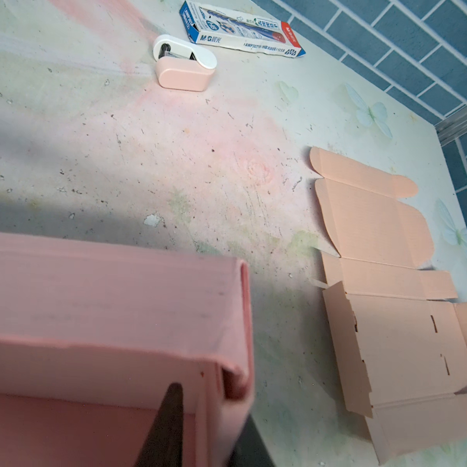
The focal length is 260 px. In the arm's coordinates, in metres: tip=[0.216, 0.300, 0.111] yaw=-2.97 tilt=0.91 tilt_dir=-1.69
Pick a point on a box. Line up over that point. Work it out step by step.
Box: at (219, 26)
Spot straight below the gripper: (144, 378)
Gap right in the image ~ 0.064 m
Gap up in the image ~ 0.376 m
Image right, in the arm's axes = (cos(yaw), sin(yaw)) = (cos(-2.97), sin(-2.97)) = (-0.985, -0.171)
Image up, in the arm's axes = (-sin(yaw), cos(yaw)) = (0.171, -0.985)
Move = gap right * image right + gap up * image up = 0.064 * (-0.985, -0.171) + 0.376 * (0.171, -0.985) = (0.001, -0.381) m
New position = tip + move = (0.216, 0.300) + (0.001, -0.381) = (0.217, -0.081) m
Length of the move = sqrt(0.001**2 + (-0.381)**2) = 0.381 m
Lined up to begin with (within 0.02 m)? 0.381 >= 0.02, so no
